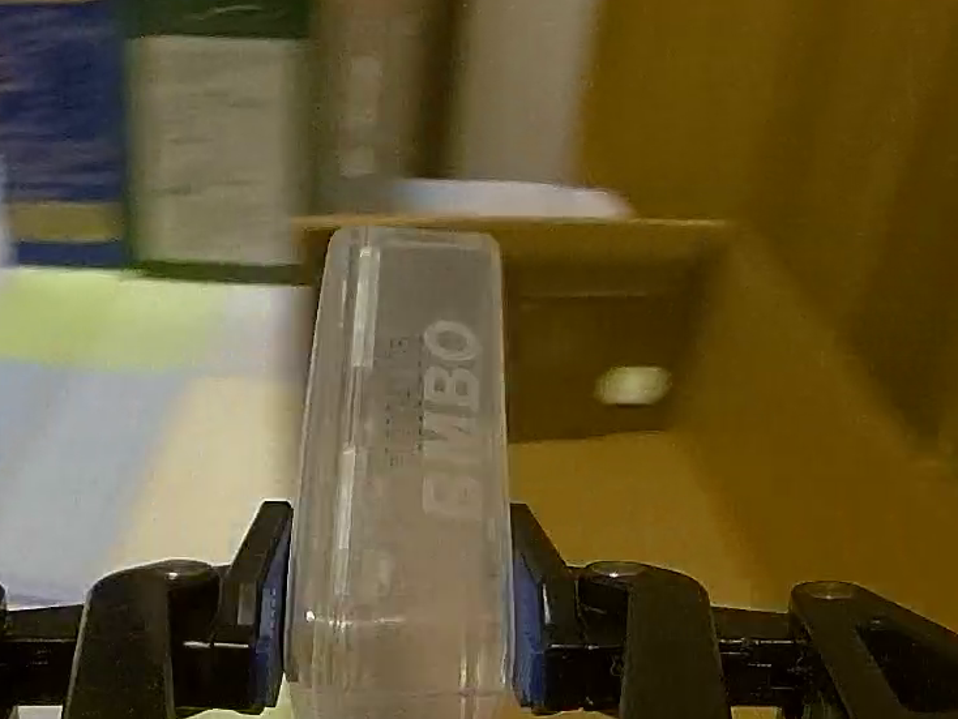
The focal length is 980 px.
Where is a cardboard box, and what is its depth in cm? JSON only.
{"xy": [225, 12], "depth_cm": 51.3}
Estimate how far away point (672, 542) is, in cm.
42.7
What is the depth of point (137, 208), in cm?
57.5
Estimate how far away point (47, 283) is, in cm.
58.7
